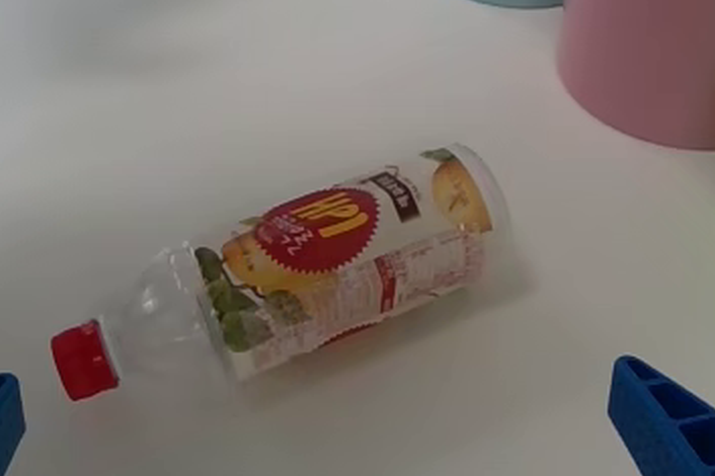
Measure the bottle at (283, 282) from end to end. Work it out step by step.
True span: about 20.9 cm
Edge pixels: (59, 374), (501, 194)
Span in the image = sqrt((501 - 59)^2 + (374 - 194)^2) = 477 px
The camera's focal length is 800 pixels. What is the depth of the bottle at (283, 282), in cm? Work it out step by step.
Distance = focal length * true span / span in the image = 800 * 20.9 / 477 = 35.1 cm
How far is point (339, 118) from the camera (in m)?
0.495
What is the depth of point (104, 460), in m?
0.348
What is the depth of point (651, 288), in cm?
39.4
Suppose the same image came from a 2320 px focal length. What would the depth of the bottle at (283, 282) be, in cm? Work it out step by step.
Distance = focal length * true span / span in the image = 2320 * 20.9 / 477 = 101.7 cm
